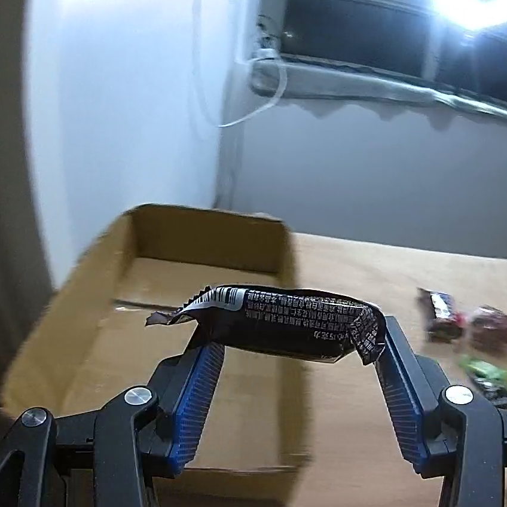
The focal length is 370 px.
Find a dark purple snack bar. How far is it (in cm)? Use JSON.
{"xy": [307, 324], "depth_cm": 9.5}
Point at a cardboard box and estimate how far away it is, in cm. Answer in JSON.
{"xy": [91, 346], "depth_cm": 24.9}
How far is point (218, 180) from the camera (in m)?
0.850
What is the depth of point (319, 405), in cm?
24.4
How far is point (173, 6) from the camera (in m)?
0.358
